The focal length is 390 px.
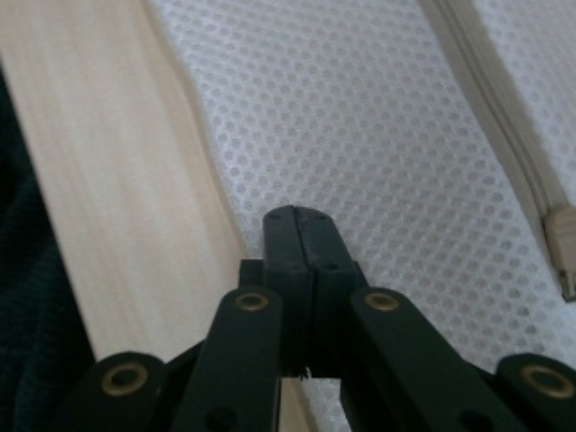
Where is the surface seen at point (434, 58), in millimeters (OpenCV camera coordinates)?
(44, -47, 120)

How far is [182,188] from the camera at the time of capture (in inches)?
4.56

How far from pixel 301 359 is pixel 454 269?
2.21 inches

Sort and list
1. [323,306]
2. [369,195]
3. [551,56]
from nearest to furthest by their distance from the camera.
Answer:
[323,306], [369,195], [551,56]

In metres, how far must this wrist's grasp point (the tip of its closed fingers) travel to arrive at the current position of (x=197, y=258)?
0.028

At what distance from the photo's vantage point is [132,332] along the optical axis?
11.0 centimetres

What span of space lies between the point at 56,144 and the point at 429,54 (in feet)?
0.385

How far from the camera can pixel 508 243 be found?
0.113 m

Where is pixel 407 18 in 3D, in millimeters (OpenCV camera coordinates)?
(36, -60, 122)

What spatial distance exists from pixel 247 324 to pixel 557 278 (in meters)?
0.094

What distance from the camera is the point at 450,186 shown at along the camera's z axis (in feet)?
0.378

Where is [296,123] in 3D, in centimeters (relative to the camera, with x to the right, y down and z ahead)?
(0.2, -2.4, 10.3)

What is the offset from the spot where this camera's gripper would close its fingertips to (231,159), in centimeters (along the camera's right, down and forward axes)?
(-1.8, -2.3, 0.3)

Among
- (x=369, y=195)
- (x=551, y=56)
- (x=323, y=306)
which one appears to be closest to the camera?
(x=323, y=306)

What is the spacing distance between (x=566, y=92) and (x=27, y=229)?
0.185 meters

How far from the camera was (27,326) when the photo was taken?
0.132 metres

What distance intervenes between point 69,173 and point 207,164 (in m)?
0.043

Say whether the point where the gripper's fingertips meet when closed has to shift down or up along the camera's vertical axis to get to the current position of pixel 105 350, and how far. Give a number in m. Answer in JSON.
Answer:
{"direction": "down", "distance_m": 0.033}

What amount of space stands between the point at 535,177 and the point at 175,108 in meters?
0.107

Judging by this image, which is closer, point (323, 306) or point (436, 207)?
point (323, 306)

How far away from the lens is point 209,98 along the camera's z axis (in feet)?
0.386

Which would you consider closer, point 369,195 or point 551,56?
point 369,195

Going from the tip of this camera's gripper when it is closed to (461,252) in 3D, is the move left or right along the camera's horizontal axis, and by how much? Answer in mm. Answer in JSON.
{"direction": "right", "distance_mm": 48}

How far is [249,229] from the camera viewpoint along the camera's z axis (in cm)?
11.4

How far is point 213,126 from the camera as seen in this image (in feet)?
0.382

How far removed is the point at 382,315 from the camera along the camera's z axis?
6.5cm
